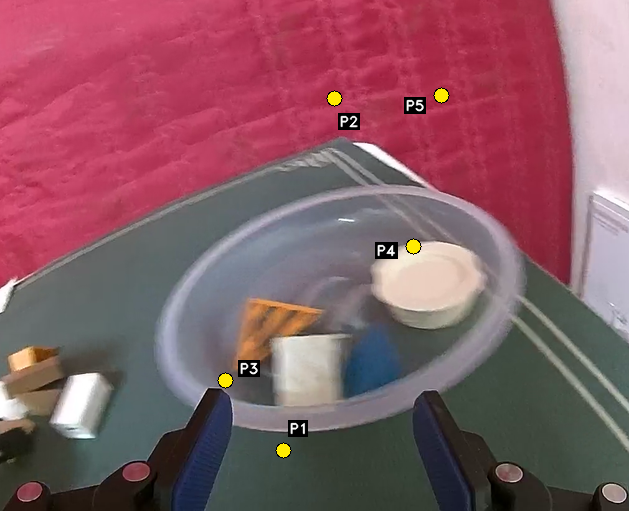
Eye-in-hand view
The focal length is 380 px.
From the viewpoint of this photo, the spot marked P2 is 0.590m away.
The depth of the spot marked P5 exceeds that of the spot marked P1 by 0.439m.
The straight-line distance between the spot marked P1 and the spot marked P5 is 0.626m.
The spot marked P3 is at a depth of 0.214m.
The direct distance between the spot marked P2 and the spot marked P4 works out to 0.430m.
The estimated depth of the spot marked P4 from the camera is 0.242m.
